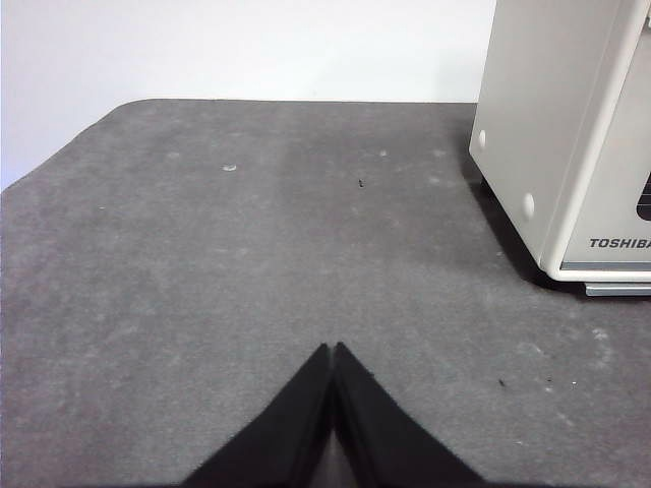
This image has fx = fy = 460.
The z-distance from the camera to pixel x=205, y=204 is 43.1 cm.
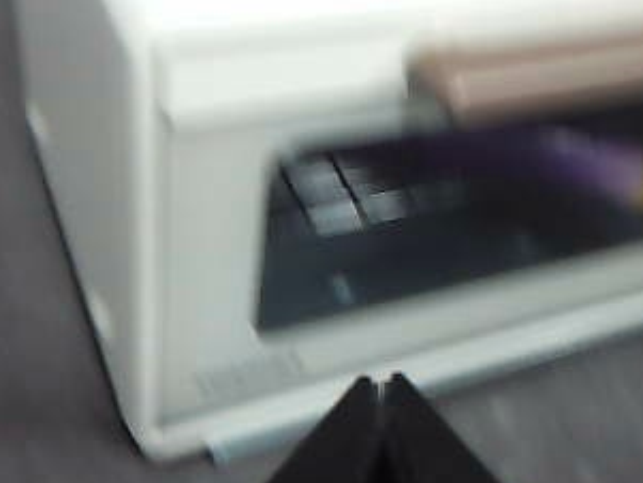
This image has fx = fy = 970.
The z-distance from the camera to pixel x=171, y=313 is 33.3 cm.
